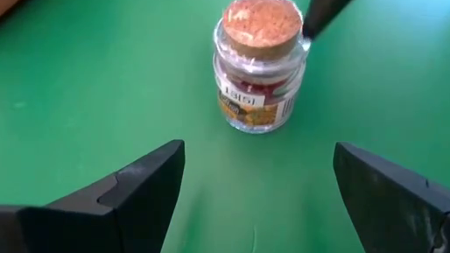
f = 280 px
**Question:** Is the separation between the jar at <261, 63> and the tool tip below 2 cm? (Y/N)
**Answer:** N

